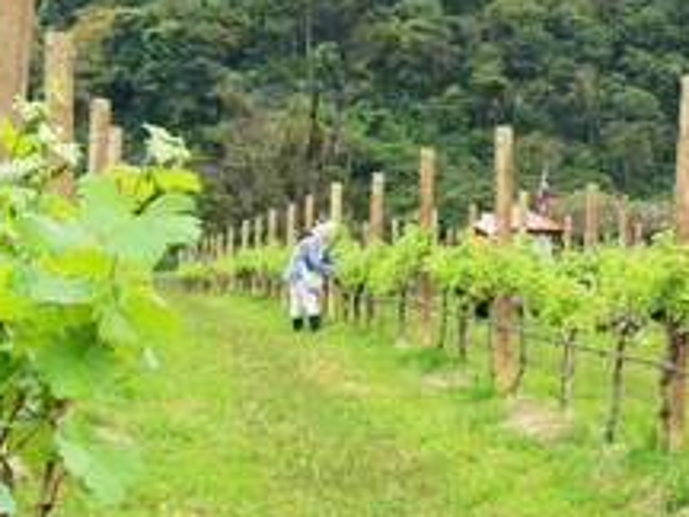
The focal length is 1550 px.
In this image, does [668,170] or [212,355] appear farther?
[668,170]

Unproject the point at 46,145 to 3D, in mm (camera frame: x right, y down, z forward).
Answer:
(-536, -206, 2880)

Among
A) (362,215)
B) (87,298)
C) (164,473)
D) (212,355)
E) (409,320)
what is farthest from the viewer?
(362,215)

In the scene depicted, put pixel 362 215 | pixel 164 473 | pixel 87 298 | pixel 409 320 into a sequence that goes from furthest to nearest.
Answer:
pixel 362 215 → pixel 409 320 → pixel 164 473 → pixel 87 298

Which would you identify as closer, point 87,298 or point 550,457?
point 87,298

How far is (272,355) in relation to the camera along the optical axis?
16928 millimetres

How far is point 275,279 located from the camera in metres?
32.8

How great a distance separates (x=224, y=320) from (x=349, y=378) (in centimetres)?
1095

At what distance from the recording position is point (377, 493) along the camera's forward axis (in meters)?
8.02

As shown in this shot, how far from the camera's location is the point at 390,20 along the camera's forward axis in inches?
2276

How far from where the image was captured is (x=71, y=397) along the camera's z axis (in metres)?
1.90

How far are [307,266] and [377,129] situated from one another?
34.2m

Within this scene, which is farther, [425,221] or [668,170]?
[668,170]

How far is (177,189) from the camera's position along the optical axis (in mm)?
2156

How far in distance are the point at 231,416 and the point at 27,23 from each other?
7.58 meters

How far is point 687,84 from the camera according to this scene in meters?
9.58

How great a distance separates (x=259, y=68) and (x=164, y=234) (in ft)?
183

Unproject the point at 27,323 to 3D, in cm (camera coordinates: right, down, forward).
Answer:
(-37, 8, 188)

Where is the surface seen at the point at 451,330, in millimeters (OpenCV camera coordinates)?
(1375, 919, 19886)

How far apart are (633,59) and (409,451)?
150ft

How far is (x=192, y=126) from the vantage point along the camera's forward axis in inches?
2017

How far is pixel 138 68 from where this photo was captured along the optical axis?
51.0m

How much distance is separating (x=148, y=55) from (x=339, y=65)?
909cm
